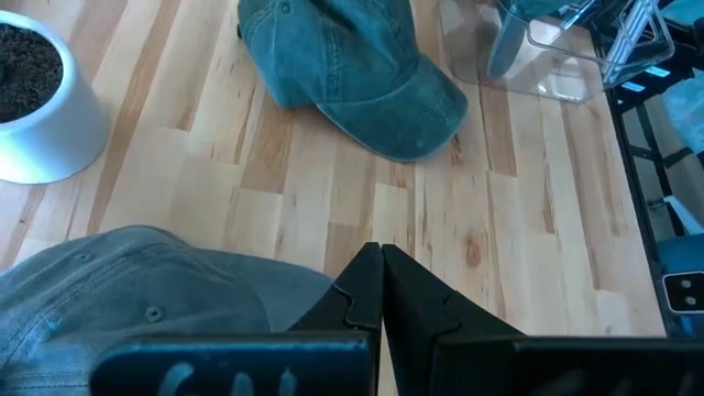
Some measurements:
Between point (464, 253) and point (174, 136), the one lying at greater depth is point (464, 253).
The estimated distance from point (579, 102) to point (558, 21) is 15 cm.
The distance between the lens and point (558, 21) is 56 cm.
